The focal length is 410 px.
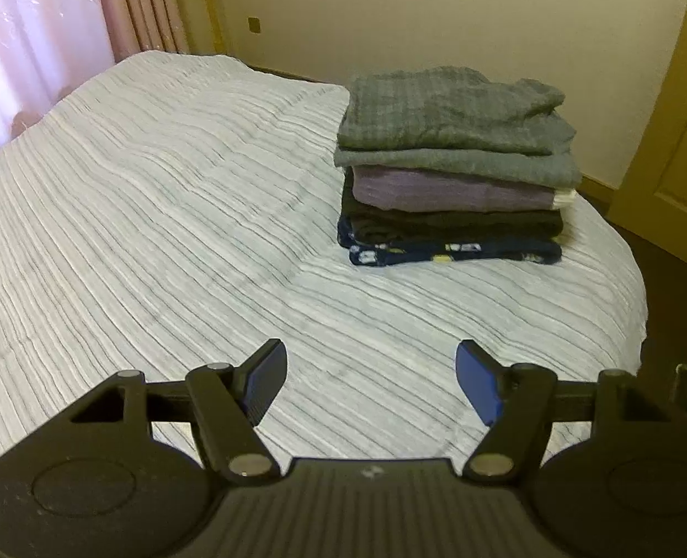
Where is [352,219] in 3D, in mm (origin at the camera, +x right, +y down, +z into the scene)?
(14, -88, 606)

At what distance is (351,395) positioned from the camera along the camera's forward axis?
1.641 ft

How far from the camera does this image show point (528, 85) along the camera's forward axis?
1.974 feet

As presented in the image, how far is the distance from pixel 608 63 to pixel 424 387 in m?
1.296

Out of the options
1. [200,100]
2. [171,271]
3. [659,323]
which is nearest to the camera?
[171,271]

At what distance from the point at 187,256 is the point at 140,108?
1.932ft

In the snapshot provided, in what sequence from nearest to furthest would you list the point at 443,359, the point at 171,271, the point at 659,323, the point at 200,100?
the point at 443,359
the point at 171,271
the point at 200,100
the point at 659,323

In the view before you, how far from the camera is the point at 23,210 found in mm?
769

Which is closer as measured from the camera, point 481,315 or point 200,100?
point 481,315

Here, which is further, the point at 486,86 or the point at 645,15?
the point at 645,15

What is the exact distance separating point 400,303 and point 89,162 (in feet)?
2.656

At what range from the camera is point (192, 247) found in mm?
669

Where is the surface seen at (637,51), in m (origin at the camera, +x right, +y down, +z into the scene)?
(0.956, -0.736, 0.938)

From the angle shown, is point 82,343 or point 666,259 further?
point 666,259

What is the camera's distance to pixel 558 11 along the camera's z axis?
3.352 ft

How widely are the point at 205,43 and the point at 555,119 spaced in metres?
2.017

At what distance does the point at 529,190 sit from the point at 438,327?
0.747 ft

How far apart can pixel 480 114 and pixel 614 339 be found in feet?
1.315

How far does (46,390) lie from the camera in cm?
52.2

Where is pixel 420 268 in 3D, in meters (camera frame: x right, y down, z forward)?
(0.112, -0.015, 0.597)

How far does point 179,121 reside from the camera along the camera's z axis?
35.13 inches

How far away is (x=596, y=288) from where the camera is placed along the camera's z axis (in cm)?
56.6

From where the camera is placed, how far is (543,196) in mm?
523
